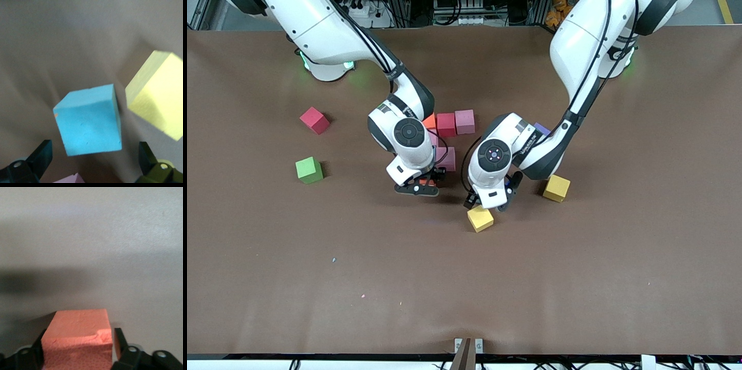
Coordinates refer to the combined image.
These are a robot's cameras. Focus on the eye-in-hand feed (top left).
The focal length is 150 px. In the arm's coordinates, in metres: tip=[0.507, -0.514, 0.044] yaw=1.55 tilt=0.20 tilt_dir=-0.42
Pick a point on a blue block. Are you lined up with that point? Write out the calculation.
Blue block: pixel (88, 120)
Going straight down, the gripper lands at: (95, 149)
Offset right in the image ~ -0.005 m
Offset up in the image ~ 0.037 m
Image right, in the arm's axes = (cos(yaw), sin(yaw)) = (cos(1.55), sin(1.55)) = (0.021, 1.000)
Image up, in the arm's axes = (-sin(yaw), cos(yaw)) = (-1.000, 0.021)
Move = offset right * image right + offset up * image up = -0.005 * (0.021, 1.000) + 0.037 * (-1.000, 0.021) = (-0.037, -0.004) m
Goal = tip + move = (0.507, -0.514) + (-0.037, -0.004) = (0.470, -0.518) m
Length of the move = sqrt((-0.037)**2 + (-0.004)**2) = 0.037 m
Lined up (within 0.02 m)? 0.037 >= 0.02, so no
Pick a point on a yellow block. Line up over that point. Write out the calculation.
Yellow block: pixel (173, 95)
Going straight down, the gripper lands at: (95, 149)
Offset right in the image ~ 0.073 m
Offset up in the image ~ 0.067 m
Image right, in the arm's axes = (cos(yaw), sin(yaw)) = (cos(1.55), sin(1.55)) = (0.021, 1.000)
Image up, in the arm's axes = (-sin(yaw), cos(yaw)) = (-1.000, 0.021)
Move = offset right * image right + offset up * image up = 0.073 * (0.021, 1.000) + 0.067 * (-1.000, 0.021) = (-0.065, 0.074) m
Goal = tip + move = (0.507, -0.514) + (-0.065, 0.074) = (0.442, -0.440) m
Length of the move = sqrt((-0.065)**2 + 0.074**2) = 0.098 m
Lined up before the move (within 0.02 m)? 0.098 >= 0.02, so no
